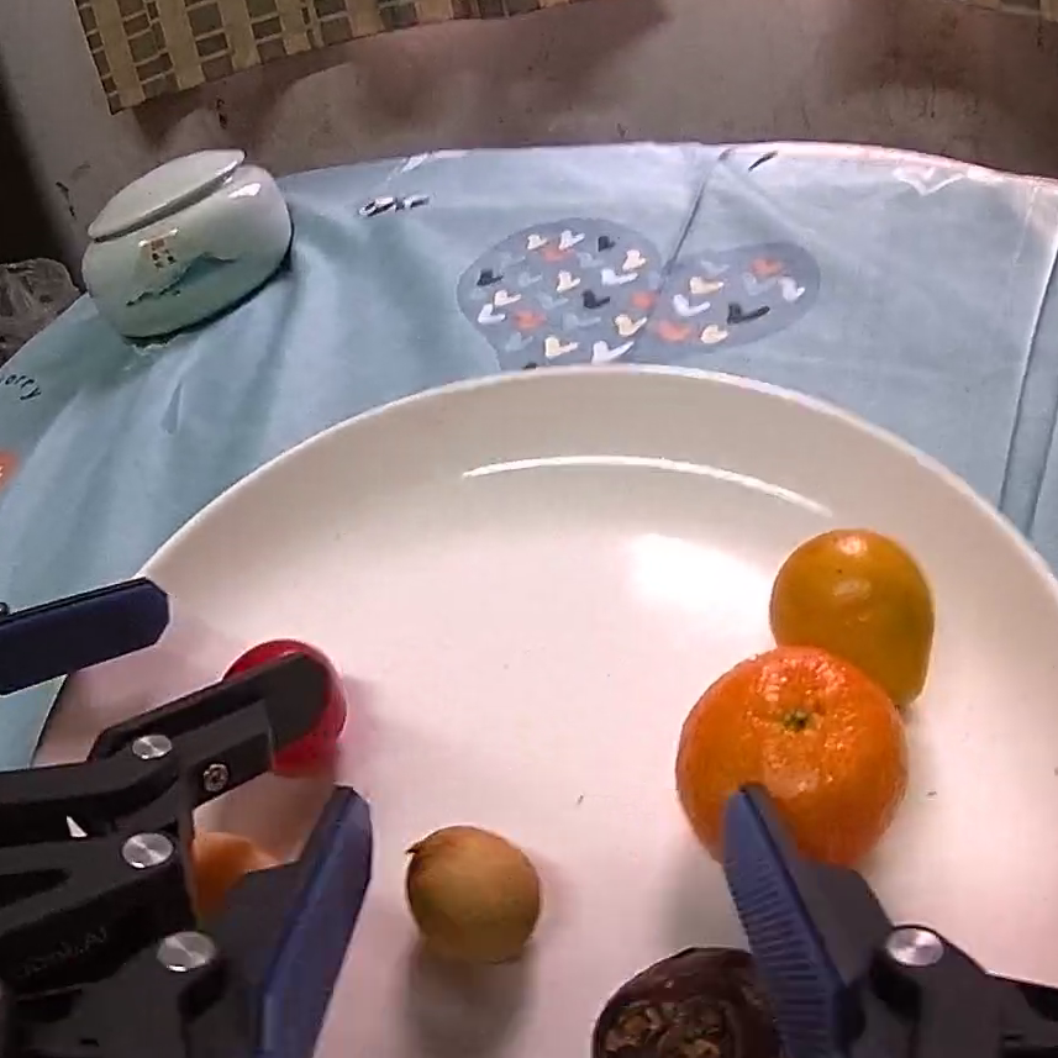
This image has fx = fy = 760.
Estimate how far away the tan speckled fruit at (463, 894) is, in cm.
14.2
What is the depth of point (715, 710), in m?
0.141
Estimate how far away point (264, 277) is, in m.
0.406
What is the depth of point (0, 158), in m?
1.007
